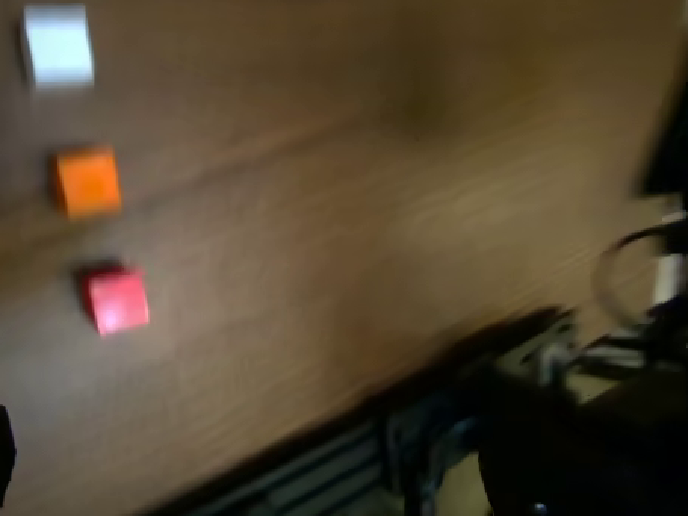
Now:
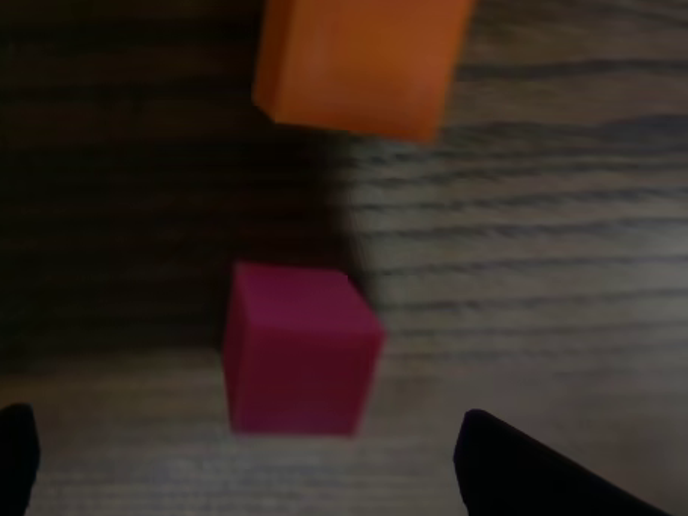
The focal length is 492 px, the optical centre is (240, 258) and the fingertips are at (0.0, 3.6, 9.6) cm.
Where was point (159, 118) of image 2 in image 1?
[29, 233]
